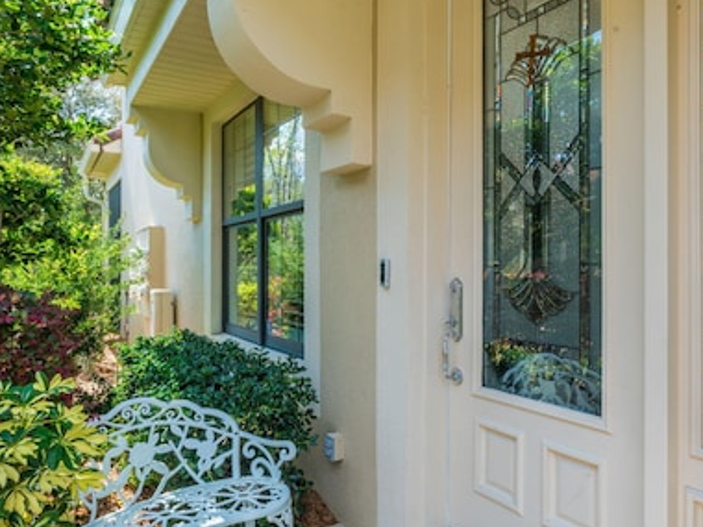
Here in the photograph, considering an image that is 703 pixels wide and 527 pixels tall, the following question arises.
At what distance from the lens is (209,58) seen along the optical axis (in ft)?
14.2

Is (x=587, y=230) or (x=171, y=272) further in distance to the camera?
(x=171, y=272)

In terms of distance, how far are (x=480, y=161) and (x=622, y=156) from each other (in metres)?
0.66

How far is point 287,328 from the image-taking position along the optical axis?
421 cm

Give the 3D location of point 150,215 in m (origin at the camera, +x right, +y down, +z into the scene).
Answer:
(-2.89, -0.70, 8.55)

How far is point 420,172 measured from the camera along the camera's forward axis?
94.4 inches

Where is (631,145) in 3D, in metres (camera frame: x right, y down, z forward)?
(0.86, -0.36, 1.68)

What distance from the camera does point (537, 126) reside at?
6.72 feet

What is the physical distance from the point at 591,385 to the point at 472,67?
132cm

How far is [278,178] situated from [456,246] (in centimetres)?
234

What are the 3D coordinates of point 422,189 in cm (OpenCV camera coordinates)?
(31, -31, 240)

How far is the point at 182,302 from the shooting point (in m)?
6.71

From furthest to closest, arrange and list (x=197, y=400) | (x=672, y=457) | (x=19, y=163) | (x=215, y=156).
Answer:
1. (x=215, y=156)
2. (x=19, y=163)
3. (x=197, y=400)
4. (x=672, y=457)

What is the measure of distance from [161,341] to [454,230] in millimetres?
2836

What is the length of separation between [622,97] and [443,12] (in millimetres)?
1005

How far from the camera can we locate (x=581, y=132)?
1879 millimetres

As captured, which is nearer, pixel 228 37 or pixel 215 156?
pixel 228 37

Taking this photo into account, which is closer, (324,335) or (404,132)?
(404,132)

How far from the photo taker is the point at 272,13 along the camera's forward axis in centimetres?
247

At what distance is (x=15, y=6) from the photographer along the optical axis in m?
2.81

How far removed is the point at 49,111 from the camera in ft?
11.2

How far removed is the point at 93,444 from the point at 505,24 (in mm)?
2038

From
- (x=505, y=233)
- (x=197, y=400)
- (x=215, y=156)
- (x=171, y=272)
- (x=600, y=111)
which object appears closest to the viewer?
(x=600, y=111)
